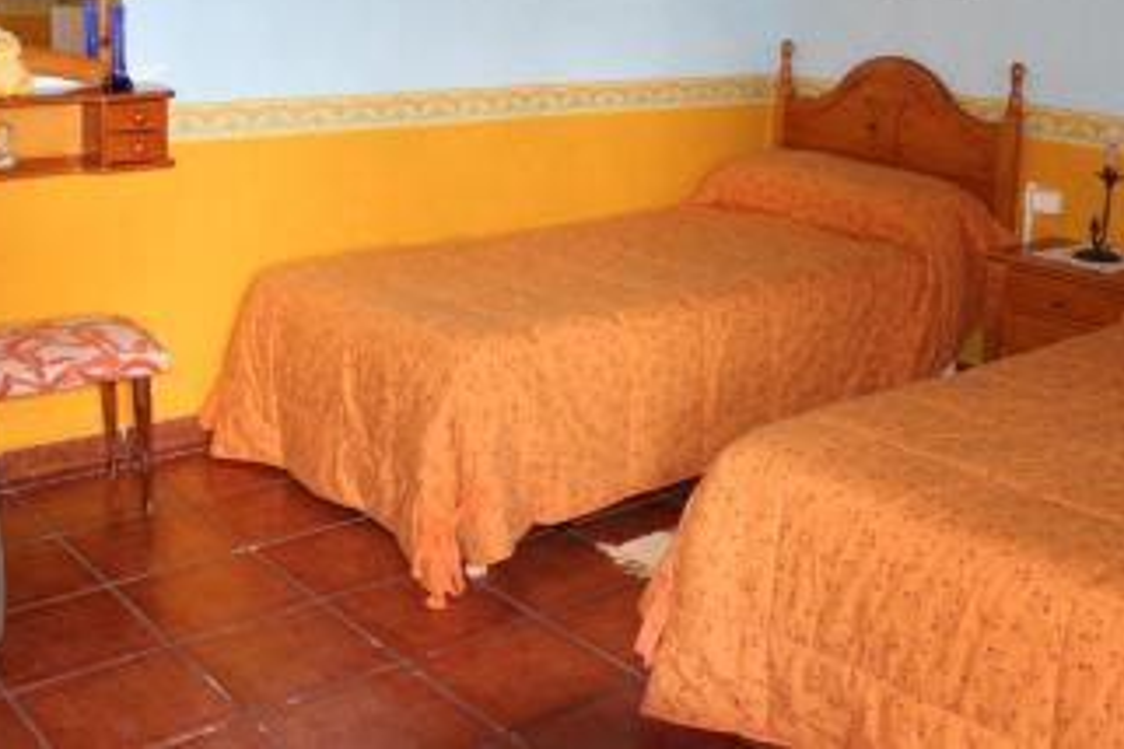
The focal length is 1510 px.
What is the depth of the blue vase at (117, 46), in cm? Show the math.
Opposite edges: (111, 1), (120, 92)
True size ~ 28.1 cm
Apparent size = sqrt((120 - 111)**2 + (92 - 1)**2) = 91 px
Distance from the camera = focal length * true size / apparent size = 1510 * 28.1 / 91 = 466.3 cm
